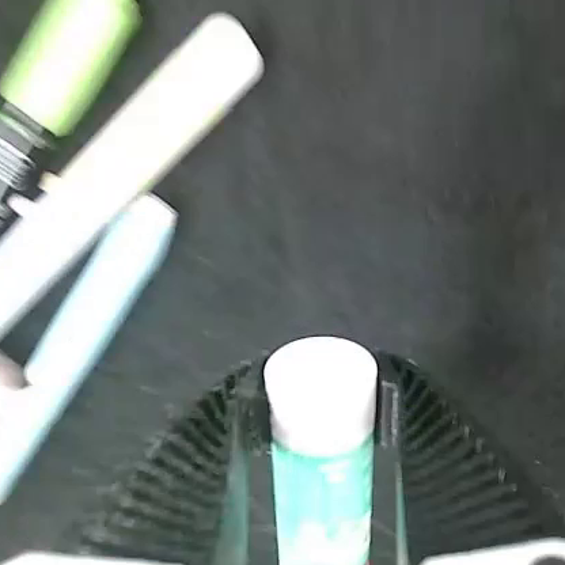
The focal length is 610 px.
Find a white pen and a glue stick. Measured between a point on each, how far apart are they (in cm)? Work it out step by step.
White pen: at (126, 258), depth ≈ 18.0 cm
Glue stick: at (319, 379), depth ≈ 12.4 cm
Gap in the image plane ≈ 6.5 cm
Depth gap = 18.0 - 12.4 = 5.6 cm
Straight-line distance = √(gap in the image plane² + depth gap²) = √(6.5² + 5.6²) = 8.6 cm
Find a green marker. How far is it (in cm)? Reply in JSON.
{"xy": [72, 46], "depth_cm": 15.3}
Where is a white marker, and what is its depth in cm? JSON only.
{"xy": [211, 71], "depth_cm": 15.4}
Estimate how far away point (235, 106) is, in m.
0.163
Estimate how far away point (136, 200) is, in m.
0.173
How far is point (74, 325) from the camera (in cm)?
18.7
